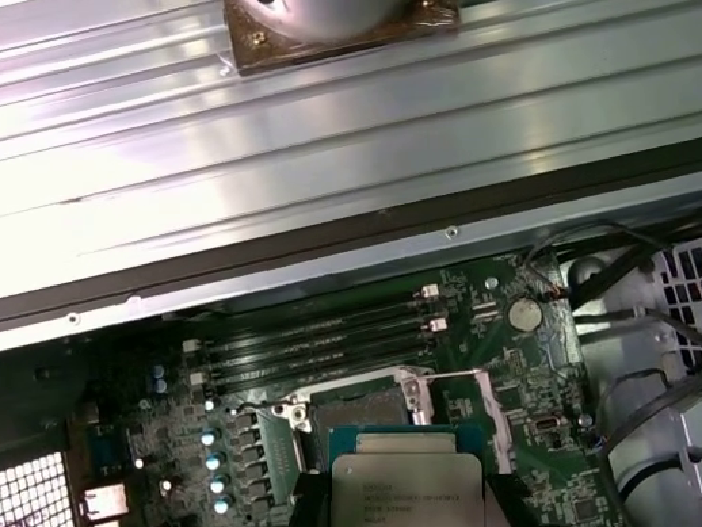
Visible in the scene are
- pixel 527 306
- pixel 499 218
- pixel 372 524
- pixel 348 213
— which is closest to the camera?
pixel 372 524

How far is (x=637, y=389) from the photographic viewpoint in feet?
1.080

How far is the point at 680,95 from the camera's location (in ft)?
1.180

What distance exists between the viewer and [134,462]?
32.9 centimetres

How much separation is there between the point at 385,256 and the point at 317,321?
15.4cm

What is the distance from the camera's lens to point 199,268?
0.628 feet

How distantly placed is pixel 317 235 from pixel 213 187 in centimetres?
20.6

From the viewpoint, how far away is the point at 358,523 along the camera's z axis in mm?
142

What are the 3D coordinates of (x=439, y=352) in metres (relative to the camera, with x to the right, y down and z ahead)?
(0.055, 0.055, 0.328)

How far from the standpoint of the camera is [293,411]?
1.059ft

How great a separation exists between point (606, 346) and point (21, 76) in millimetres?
441

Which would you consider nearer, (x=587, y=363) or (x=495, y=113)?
(x=587, y=363)

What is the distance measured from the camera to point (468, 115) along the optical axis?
37.0 centimetres

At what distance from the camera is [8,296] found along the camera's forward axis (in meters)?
0.194

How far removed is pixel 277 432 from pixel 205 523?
0.232ft

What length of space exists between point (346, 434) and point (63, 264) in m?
0.294

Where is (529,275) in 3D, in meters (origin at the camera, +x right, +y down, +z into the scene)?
(0.111, 0.008, 0.330)

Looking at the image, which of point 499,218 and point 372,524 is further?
point 499,218

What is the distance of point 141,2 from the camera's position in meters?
0.393

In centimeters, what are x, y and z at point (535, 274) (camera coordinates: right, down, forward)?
(11.5, 0.7, 32.8)

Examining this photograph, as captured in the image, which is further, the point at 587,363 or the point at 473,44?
the point at 473,44

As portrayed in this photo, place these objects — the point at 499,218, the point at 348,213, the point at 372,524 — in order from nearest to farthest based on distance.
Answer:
the point at 372,524
the point at 499,218
the point at 348,213

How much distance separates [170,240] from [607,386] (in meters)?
0.303
